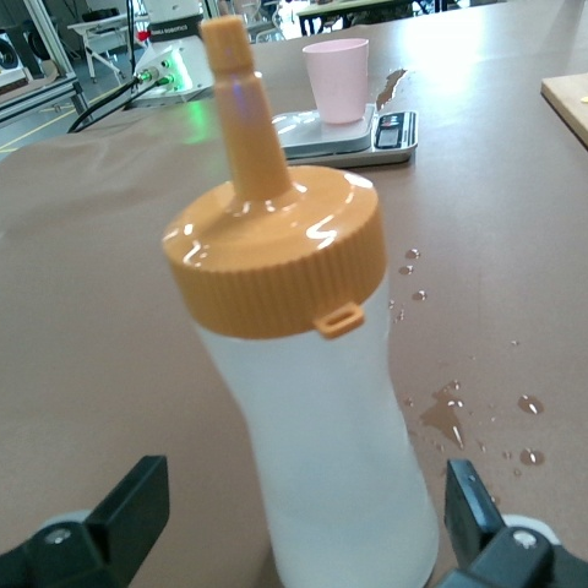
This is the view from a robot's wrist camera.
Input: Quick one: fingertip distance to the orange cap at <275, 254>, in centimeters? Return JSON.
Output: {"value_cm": 9.7}
